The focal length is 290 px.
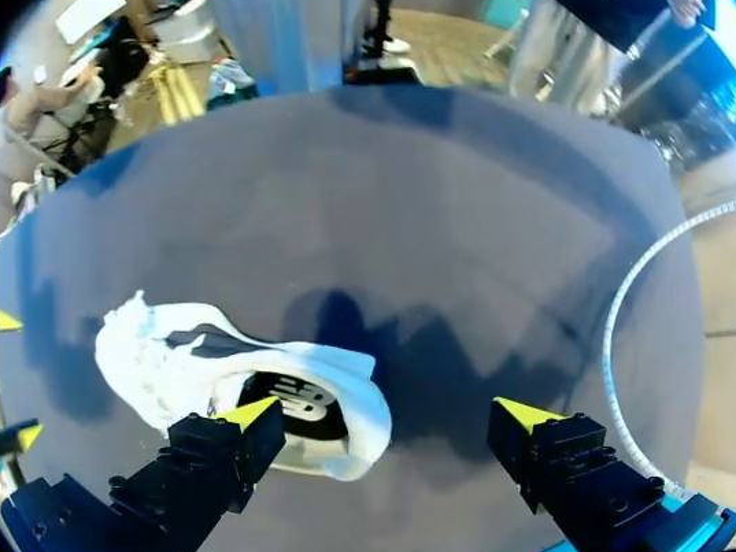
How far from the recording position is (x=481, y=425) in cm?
23.9

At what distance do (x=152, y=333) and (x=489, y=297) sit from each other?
34.2 cm

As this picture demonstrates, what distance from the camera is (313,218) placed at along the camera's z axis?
0.886 ft

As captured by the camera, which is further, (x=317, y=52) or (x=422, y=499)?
(x=317, y=52)

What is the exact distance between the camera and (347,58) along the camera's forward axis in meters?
0.589

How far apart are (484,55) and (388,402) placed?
202.8 cm

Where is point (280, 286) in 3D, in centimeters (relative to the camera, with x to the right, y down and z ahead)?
(-8.0, 0.9, 25.7)

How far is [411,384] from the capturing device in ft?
0.805

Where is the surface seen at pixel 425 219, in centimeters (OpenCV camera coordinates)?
(5.5, -5.5, 27.4)

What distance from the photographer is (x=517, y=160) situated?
0.971 feet

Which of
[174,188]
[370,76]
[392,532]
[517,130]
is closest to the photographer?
[392,532]

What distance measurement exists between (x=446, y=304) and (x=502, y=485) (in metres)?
0.212

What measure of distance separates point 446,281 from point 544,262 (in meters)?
0.121

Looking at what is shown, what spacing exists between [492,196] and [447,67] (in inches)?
59.74

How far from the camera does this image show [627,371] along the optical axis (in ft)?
0.829

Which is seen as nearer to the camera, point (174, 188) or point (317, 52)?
point (174, 188)

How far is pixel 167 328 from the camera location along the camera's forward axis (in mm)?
236

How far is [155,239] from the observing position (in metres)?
0.260

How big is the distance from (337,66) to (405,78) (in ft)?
1.105

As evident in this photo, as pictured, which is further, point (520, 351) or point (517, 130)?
point (517, 130)

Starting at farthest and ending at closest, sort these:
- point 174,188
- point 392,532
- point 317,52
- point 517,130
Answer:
point 317,52 → point 517,130 → point 174,188 → point 392,532

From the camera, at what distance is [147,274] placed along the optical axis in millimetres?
253

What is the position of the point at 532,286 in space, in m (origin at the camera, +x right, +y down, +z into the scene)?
(0.171, 0.010, 0.267)
